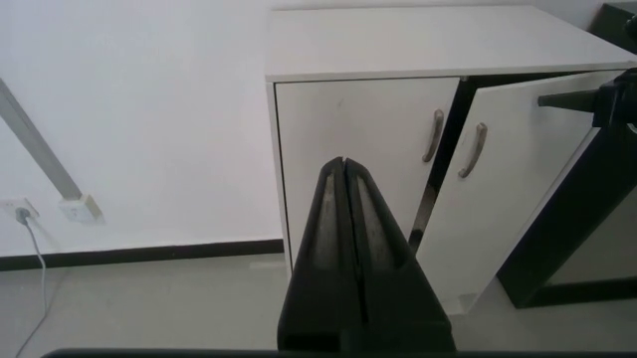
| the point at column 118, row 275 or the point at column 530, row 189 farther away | The point at column 118, row 275. |
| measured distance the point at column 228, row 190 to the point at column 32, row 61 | 48 centimetres. |
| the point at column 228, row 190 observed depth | 89 centimetres. |
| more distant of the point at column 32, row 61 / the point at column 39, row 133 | The point at column 39, row 133. |
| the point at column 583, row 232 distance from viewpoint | 71 centimetres. |
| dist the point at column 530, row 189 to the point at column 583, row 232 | 25 centimetres. |
